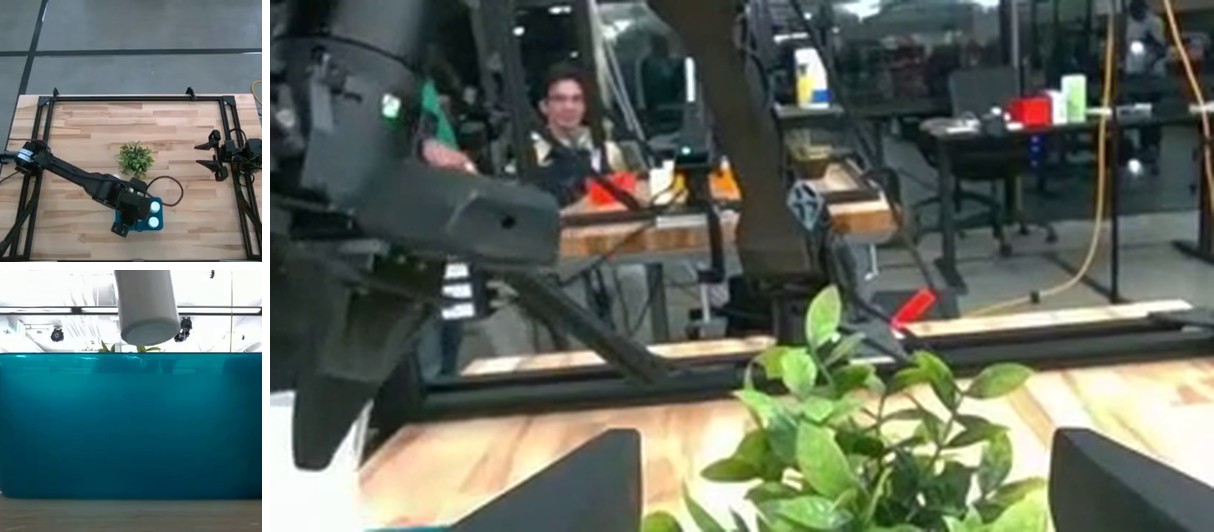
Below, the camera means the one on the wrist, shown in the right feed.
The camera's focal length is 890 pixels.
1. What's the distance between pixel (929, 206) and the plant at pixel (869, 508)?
approx 412.8 cm
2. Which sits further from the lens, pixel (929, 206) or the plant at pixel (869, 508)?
Pixel (929, 206) sits farther back.
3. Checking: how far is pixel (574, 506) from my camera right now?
About 8.1 cm.
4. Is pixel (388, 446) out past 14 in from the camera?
yes
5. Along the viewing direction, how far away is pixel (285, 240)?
Roughly 33.0 cm from the viewpoint.
